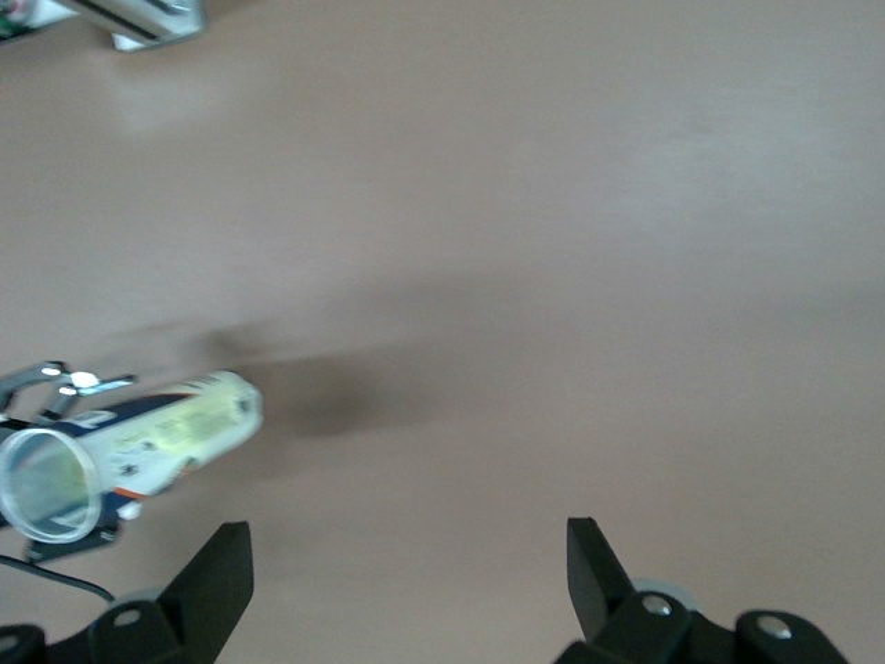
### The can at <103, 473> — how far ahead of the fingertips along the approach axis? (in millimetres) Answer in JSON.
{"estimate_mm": 148}

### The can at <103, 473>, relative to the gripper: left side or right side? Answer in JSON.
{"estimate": "left"}

